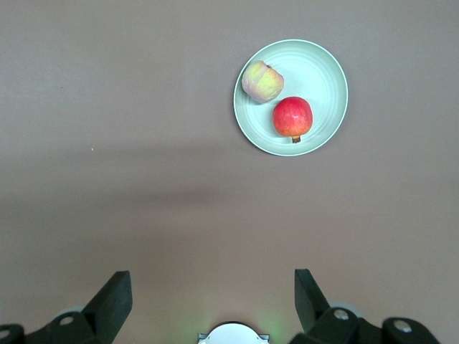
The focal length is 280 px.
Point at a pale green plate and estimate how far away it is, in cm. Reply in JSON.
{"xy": [313, 74], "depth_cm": 54.8}
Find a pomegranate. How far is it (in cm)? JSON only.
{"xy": [292, 115], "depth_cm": 50.9}
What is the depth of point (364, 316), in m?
0.683
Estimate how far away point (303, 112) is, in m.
0.512
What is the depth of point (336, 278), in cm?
66.1
